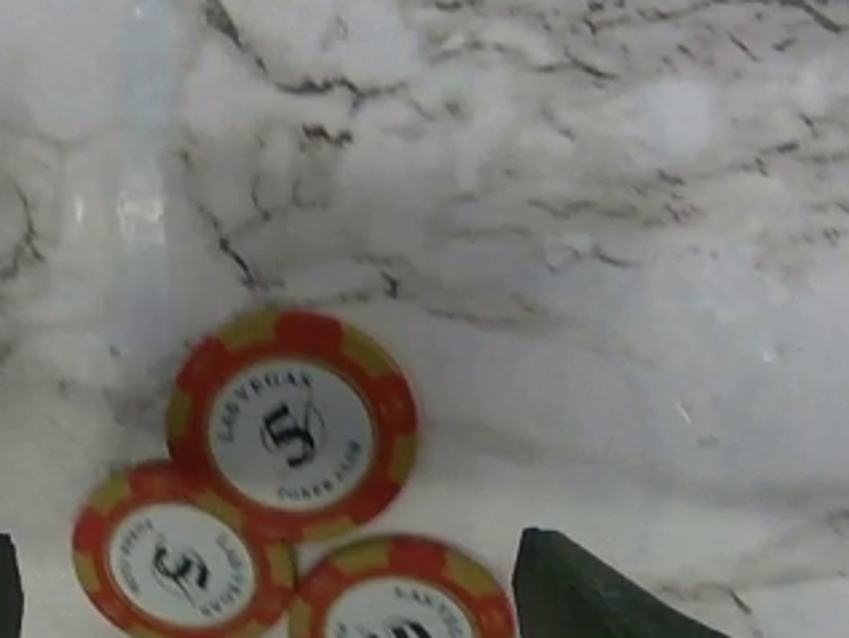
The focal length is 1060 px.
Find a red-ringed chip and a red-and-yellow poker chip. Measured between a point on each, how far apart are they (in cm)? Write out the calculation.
Red-ringed chip: at (170, 564), depth ~ 18.5 cm
Red-and-yellow poker chip: at (293, 416), depth ~ 16.5 cm
Offset in the image plane ~ 3.4 cm
Depth offset = 18.5 - 16.5 = 2.0 cm
Straight-line distance = sqrt(offset in the image plane**2 + depth offset**2) = sqrt(3.4**2 + 2.0**2) = 3.9 cm
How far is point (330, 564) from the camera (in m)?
0.180
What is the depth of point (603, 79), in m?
0.138
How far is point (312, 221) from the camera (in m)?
0.153
